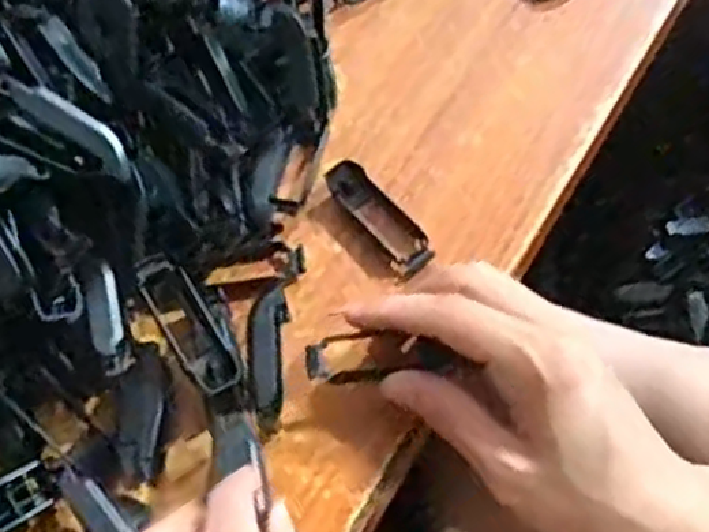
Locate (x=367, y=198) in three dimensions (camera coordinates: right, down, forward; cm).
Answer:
(0.6, -2.8, 39.1)

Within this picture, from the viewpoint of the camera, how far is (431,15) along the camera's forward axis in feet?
1.436

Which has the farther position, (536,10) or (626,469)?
(536,10)

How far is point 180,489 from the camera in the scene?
1.146 ft

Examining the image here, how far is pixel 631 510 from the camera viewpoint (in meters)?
0.302

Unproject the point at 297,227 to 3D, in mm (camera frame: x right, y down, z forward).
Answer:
(-23, -16, 391)

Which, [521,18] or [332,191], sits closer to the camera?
[332,191]

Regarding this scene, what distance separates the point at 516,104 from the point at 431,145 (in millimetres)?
44

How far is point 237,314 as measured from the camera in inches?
14.39

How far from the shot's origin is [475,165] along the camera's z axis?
0.401 metres

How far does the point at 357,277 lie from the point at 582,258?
493mm

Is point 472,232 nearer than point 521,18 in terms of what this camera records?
Yes

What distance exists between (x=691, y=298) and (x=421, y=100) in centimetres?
48.3

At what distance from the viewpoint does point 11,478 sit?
33.8 centimetres

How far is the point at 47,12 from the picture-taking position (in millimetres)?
374

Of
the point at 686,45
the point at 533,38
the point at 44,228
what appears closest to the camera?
the point at 44,228

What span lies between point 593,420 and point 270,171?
167 mm

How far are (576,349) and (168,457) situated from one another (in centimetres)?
15.4

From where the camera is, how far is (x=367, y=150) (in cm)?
40.5

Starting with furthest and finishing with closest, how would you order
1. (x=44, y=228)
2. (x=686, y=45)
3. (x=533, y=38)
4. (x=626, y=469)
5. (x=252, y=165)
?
(x=686, y=45)
(x=533, y=38)
(x=252, y=165)
(x=44, y=228)
(x=626, y=469)

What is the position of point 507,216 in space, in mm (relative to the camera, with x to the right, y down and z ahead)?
(64, -21, 391)

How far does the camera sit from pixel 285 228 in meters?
0.390

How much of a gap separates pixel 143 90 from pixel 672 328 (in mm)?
583
